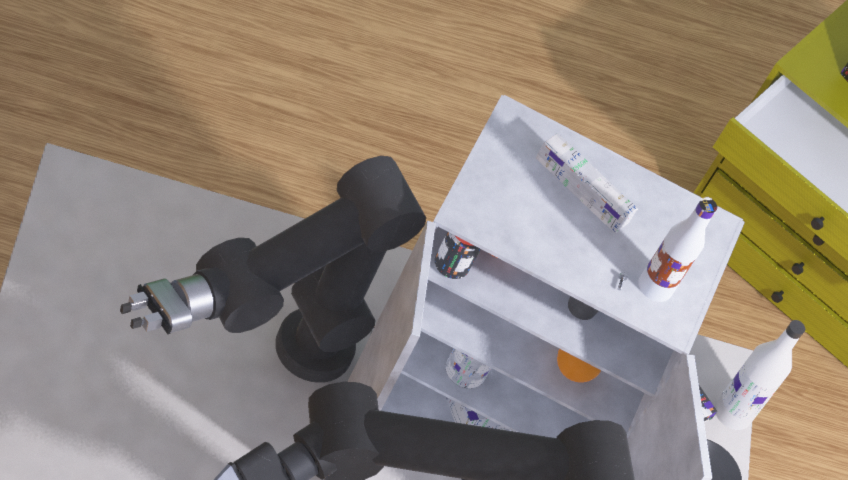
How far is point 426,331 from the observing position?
13.428 ft

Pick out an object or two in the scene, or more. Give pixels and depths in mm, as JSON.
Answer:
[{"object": "bottle", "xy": [758, 379], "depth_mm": 4382}]

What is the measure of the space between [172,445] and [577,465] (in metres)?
0.879

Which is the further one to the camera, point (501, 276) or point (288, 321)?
point (288, 321)

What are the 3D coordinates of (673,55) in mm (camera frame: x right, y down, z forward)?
(618, -457, 5981)

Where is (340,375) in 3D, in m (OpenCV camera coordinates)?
(-0.149, 0.242, 4.319)

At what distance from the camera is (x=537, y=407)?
4233 millimetres

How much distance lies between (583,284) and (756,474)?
5.146ft

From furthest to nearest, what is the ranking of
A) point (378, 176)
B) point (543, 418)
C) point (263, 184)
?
point (263, 184) → point (543, 418) → point (378, 176)

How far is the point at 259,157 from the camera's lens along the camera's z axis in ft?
17.817

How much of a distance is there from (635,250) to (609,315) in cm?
14.3

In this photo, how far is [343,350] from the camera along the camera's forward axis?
4320mm

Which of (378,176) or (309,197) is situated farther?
(309,197)

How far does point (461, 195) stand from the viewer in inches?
154.63

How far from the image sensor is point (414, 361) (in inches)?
165.94

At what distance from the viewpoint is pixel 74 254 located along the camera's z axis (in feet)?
14.158

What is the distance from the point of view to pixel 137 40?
18.120 feet

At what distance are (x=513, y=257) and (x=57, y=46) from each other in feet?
6.224
